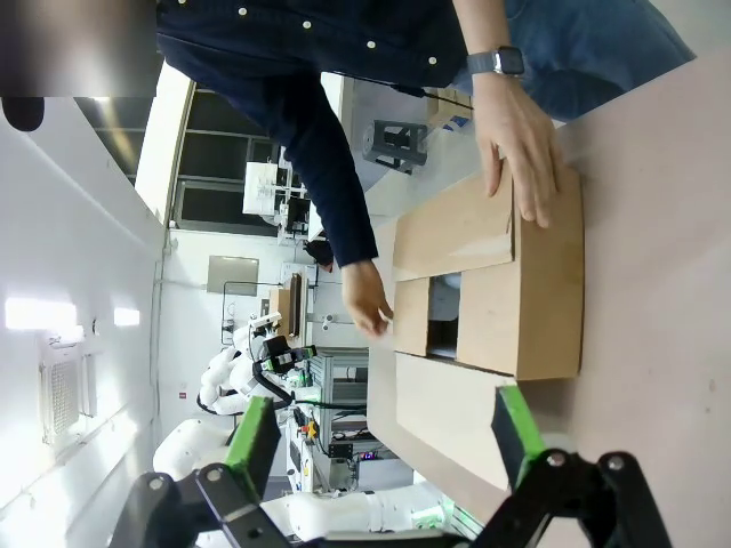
| point x=508, y=280 z distance from camera | 17.3 inches. |
| depth offset point x=179, y=370 relative to point x=540, y=71 | 176.1 inches. |
| distance camera to point x=123, y=279 | 148.7 inches. |
| viewer distance to point x=704, y=122 | 11.0 inches. |
| point x=539, y=250 z-depth | 16.9 inches. |
| point x=139, y=120 observed depth | 183.6 inches. |
